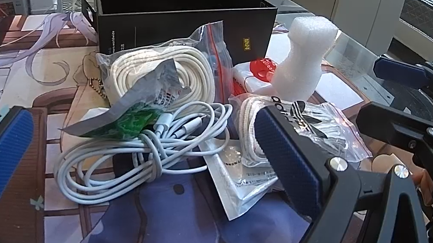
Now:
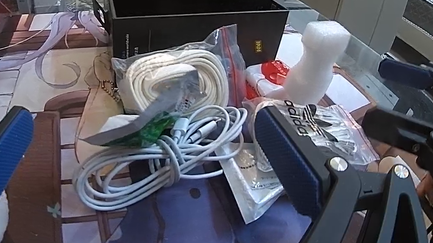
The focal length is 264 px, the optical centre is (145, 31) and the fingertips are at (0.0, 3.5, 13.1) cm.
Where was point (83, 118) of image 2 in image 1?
[69, 115]
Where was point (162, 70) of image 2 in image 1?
[145, 65]
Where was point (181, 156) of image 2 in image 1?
[163, 150]
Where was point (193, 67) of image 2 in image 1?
[176, 62]
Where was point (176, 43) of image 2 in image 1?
[161, 39]
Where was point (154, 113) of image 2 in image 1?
[130, 102]
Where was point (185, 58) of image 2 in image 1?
[169, 53]
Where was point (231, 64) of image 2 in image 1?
[217, 61]
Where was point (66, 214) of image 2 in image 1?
[48, 207]
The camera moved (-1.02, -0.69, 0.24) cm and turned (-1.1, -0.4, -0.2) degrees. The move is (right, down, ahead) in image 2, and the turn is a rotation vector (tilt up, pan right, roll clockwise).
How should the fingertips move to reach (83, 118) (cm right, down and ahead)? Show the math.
Same point in image 1: (69, 115)
Lens distortion: small
With the camera's turn undone = (69, 115) rotated by (1.1, 0.4, 0.2) degrees = (71, 109)
Parallax in x = 71 - 83 = -12 px
Pixels from centre = 71 - 145 = -74 px
Depth = (focal length × move right - pixels from centre × move ahead) / parallax = (264 × (-1.02) - (-74) × 0.24) / (-12) = (-269.28 - (-17.76)) / (-12) = -251.52 / (-12) = 21.0 cm
Right of the camera ≈ -5.2 cm
Down from the camera ≈ 7.4 cm
From the fingertips = (right, down, depth) - fingertips = (-5.2, 7.4, 21.0) - (0.0, 3.5, 13.1) = (-5.2, 3.9, 7.9) cm
Is that point where the fingertips would close? no
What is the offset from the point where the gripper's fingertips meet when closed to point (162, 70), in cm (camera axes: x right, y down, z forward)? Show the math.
Same point in image 1: (145, 65)
Lens distortion: small
With the camera's turn undone = (145, 65) rotated by (1.1, 0.4, 0.2) degrees = (147, 60)
Parallax in x = 147 - 162 = -15 px
Pixels from centre = 147 - 145 = 2 px
Depth = (focal length × move right - pixels from centre × move ahead) / parallax = (264 × (-1.02) - 2 × 0.24) / (-15) = (-269.28 - 0.48) / (-15) = -269.76 / (-15) = 18.0 cm
Right of the camera = (x - centre x) × depth / focal length = (162 - 145) × 18.0 / 264 = 1.2 cm
Down from the camera = (y - centre y) × depth / focal length = (70 - 31) × 18.0 / 264 = 2.7 cm
From the fingertips = (right, down, depth) - fingertips = (1.2, 2.7, 18.0) - (0.0, 3.5, 13.1) = (1.2, -0.8, 4.9) cm
Is that point where the fingertips would close? no
